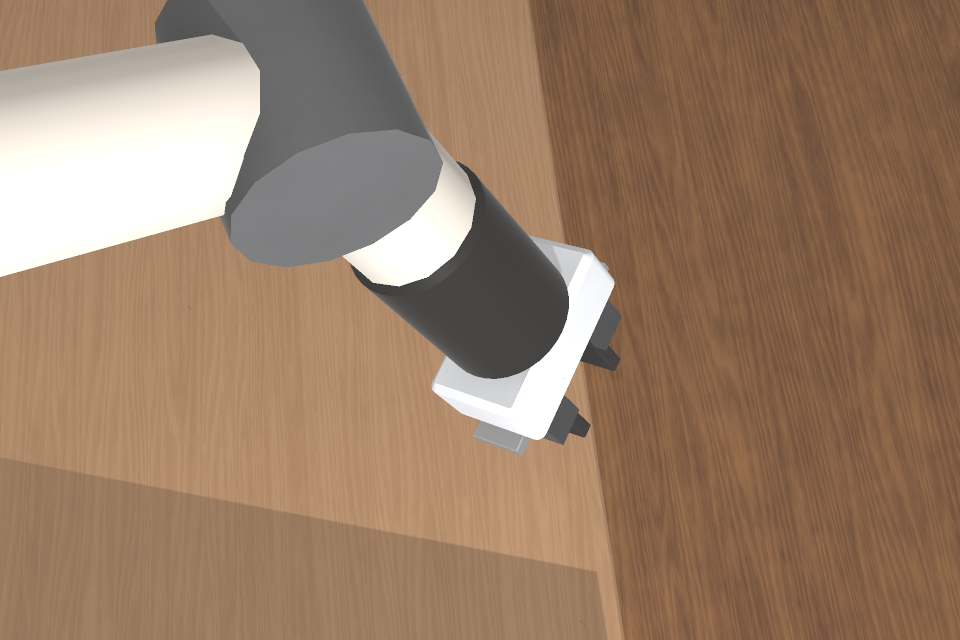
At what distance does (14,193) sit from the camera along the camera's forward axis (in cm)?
28.3

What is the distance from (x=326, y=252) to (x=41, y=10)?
730mm

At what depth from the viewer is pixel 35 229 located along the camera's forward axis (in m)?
0.291

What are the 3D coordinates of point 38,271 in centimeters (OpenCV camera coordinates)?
(-32.9, -3.6, 88.6)

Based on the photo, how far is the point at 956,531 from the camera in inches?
56.53

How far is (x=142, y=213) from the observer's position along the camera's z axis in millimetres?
310

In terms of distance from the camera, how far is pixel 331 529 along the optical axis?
31.75 inches

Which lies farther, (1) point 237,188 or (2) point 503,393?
(2) point 503,393

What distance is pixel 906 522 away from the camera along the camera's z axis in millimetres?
1441

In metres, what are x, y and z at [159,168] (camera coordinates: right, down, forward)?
(-0.083, -0.039, 0.306)

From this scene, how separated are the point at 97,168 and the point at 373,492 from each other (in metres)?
0.544

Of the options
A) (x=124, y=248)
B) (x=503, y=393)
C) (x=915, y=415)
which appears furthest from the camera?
(x=915, y=415)

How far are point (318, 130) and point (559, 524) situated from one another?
53.4 cm

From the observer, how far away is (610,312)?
0.507 meters

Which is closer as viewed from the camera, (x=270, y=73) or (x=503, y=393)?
(x=270, y=73)

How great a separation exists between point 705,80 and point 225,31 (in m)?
1.446

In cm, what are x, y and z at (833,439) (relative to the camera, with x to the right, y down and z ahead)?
(44.1, 14.9, 148.3)

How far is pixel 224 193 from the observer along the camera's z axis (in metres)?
0.325

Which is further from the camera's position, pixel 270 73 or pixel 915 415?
pixel 915 415

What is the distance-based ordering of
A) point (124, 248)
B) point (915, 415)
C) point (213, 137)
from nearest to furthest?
point (213, 137)
point (124, 248)
point (915, 415)

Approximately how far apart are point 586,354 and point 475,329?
4.45 inches

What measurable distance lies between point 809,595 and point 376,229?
117.5 cm

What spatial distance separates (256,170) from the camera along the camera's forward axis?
0.319m
